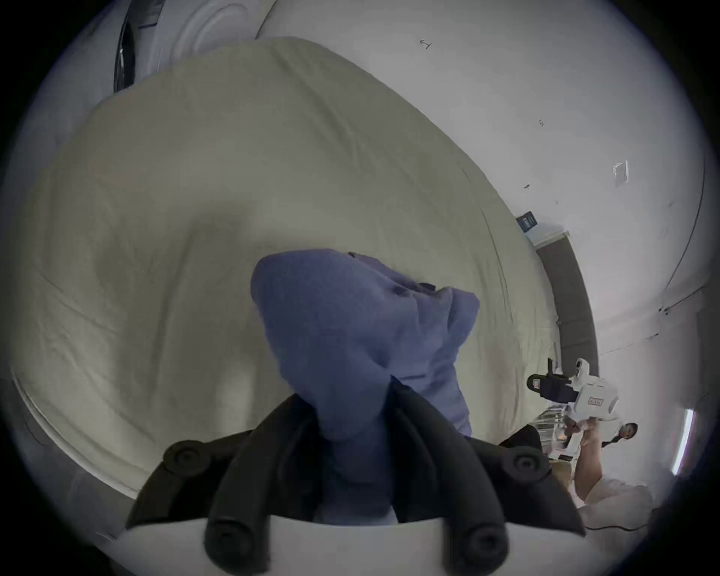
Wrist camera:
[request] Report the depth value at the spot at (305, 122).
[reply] ~22.3 cm
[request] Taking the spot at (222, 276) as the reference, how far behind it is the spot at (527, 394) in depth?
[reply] ~30.0 cm
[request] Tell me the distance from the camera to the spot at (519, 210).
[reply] ~112.2 cm
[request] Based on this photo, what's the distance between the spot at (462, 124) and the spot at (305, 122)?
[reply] ~95.4 cm
